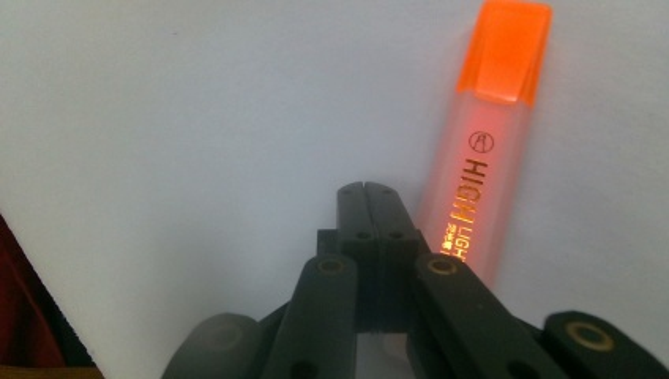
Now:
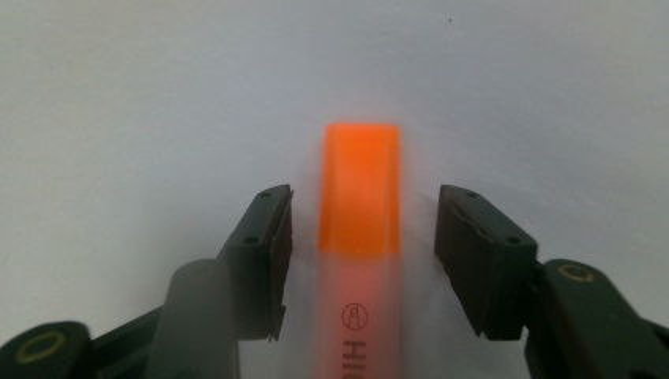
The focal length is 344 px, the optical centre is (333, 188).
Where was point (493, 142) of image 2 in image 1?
[642, 30]
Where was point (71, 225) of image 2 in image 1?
[241, 95]
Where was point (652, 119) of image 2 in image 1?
out of view
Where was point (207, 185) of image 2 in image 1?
[360, 66]
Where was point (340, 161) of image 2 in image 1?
[494, 30]
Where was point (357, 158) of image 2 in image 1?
[511, 28]
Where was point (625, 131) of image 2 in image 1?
out of view
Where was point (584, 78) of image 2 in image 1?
out of view
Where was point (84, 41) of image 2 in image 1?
out of view
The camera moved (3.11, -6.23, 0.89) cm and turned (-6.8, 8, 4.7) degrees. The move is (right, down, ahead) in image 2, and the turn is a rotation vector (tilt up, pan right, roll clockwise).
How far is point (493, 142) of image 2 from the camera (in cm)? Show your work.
In image 1: (642, 30)
Lens distortion: small
Without the rotation = (642, 30) rotated by (6.8, -8, -4.7) degrees = (566, -25)
Disparity in y = -25 − 142 = -167 px
Pixels from centre = -25 − 188 = -213 px
Depth = (focal length × move down − pixels from centre × move ahead) / disparity = (344 × (-6.23) − (-213) × 0.89) / (-167) = (-2143.12 − (-189.57)) / (-167) = -1953.55 / (-167) = 11.7 cm
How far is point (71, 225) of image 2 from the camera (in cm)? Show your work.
In image 1: (241, 95)
Lens distortion: small
Without the rotation = (241, 95) rotated by (6.8, -8, -4.7) degrees = (172, 54)
Disparity in y = 54 − 225 = -171 px
Pixels from centre = 54 − 188 = -134 px
Depth = (focal length × move down − pixels from centre × move ahead) / disparity = (344 × (-6.23) − (-134) × 0.89) / (-171) = (-2143.12 − (-119.26)) / (-171) = -2023.86 / (-171) = 11.8 cm
